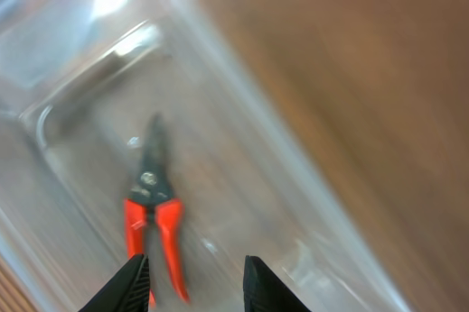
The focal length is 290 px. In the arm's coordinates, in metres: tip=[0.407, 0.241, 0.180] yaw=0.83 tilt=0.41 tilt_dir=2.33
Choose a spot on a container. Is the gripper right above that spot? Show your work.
Container: pixel (40, 91)
Going straight down, the gripper lands at: (191, 193)
Offset right in the picture: about -0.147 m
Offset up in the picture: about 0.097 m
Picture right, in the arm's axes = (cos(yaw), sin(yaw)) = (cos(0.83), sin(0.83)) = (0.675, 0.738)
Picture up, in the arm's axes = (-sin(yaw), cos(yaw)) = (-0.738, 0.675)
Move = offset right * picture right + offset up * picture up = -0.147 * (0.675, 0.738) + 0.097 * (-0.738, 0.675) = (-0.171, -0.043) m
Goal = tip + move = (0.407, 0.241) + (-0.171, -0.043) = (0.236, 0.198) m
Length of the move = sqrt((-0.171)^2 + (-0.043)^2) = 0.176 m
Lined up (within 0.02 m)? 0.176 >= 0.02, so no
